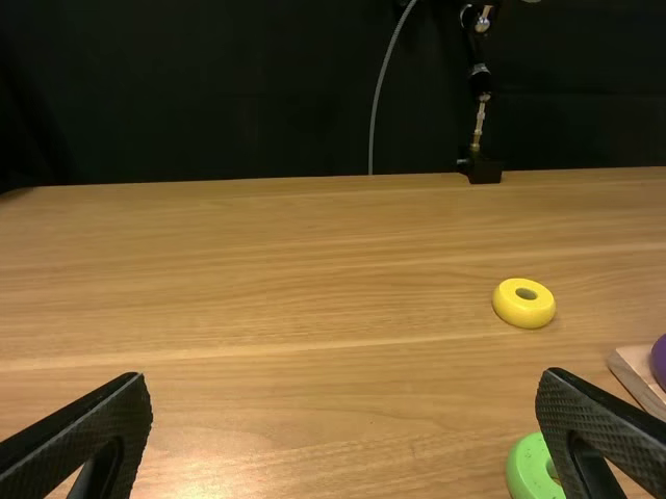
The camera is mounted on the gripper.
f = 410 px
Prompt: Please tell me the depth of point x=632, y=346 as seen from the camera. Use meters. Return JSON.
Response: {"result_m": 0.282}

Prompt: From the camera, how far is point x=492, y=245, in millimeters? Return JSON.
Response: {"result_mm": 438}

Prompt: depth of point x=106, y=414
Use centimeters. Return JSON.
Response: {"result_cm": 6.9}

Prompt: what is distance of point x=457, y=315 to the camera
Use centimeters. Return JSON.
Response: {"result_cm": 34.0}

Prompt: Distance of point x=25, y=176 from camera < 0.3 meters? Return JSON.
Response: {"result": false}

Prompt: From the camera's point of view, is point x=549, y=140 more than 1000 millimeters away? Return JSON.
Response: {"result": false}

